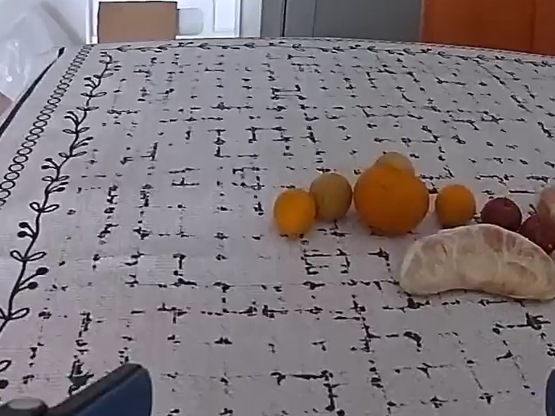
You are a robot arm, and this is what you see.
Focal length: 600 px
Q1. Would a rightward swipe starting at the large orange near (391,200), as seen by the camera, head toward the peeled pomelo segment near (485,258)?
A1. yes

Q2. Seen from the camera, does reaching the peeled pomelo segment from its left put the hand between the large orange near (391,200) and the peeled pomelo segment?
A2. yes

